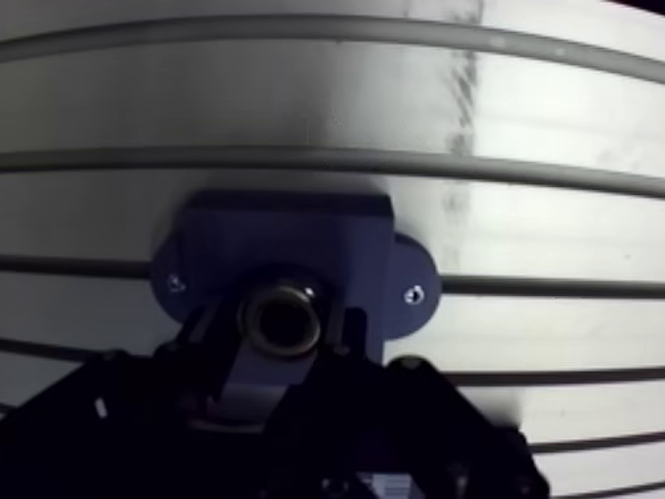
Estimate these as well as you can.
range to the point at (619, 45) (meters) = 0.164
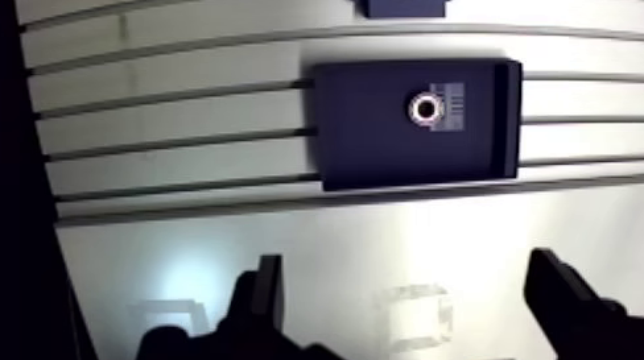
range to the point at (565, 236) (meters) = 0.565
